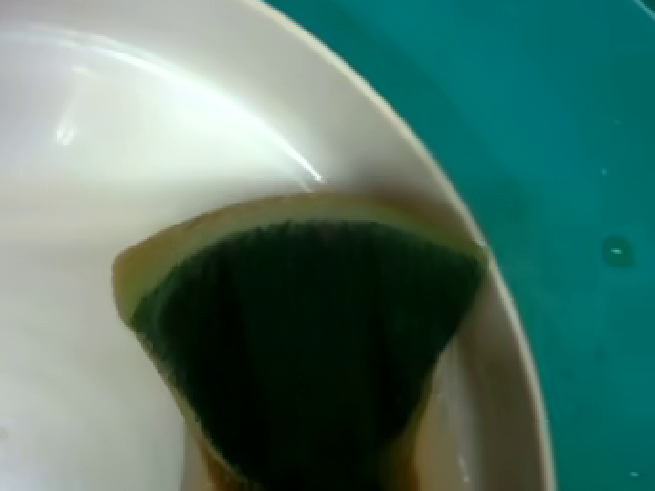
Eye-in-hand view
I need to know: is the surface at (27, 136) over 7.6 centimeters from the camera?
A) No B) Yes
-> B) Yes
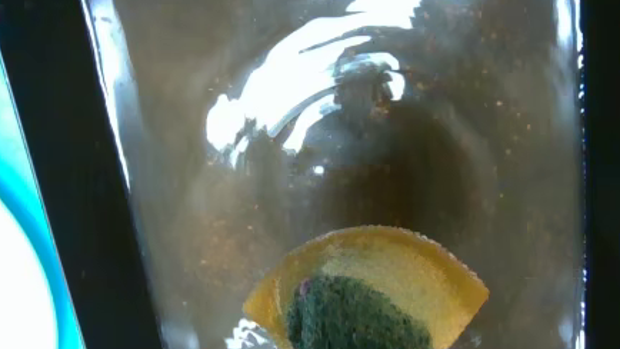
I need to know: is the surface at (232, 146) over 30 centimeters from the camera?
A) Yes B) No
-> B) No
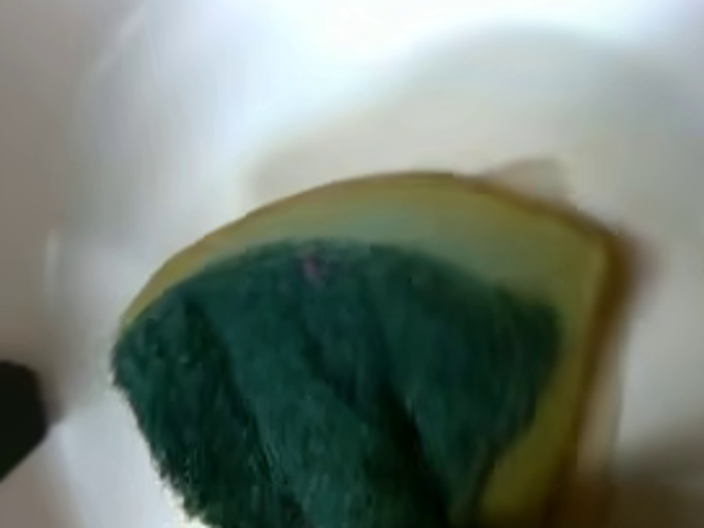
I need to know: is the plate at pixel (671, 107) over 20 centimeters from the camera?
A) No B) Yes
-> A) No
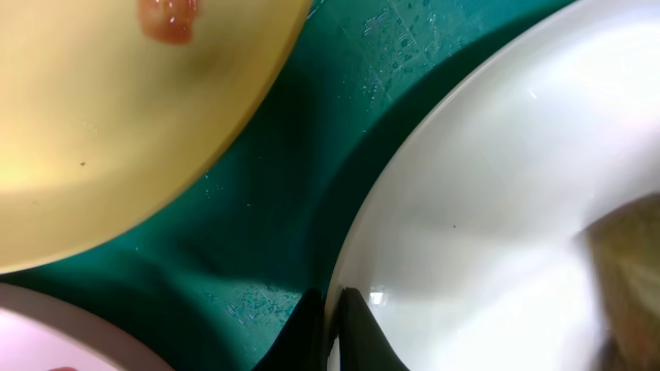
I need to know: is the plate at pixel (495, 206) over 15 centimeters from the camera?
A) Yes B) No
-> B) No
